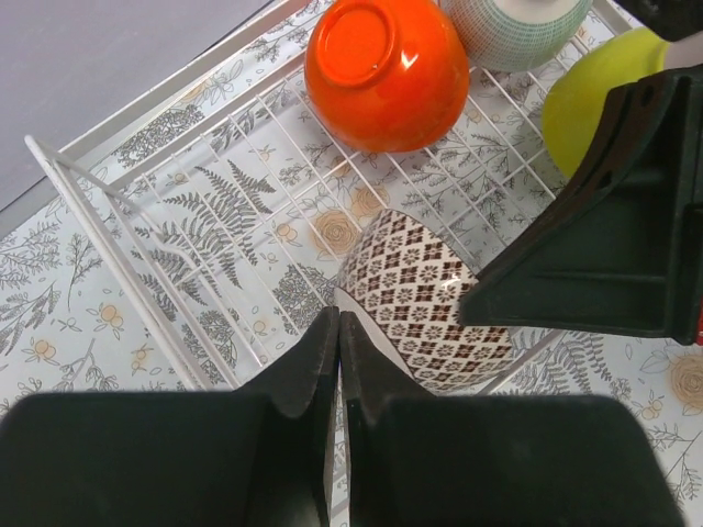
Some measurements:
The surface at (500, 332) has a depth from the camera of 8.0 inches.
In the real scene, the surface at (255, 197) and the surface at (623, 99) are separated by 10.5 inches, point to point.
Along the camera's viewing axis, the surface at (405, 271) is 8.1 inches out.
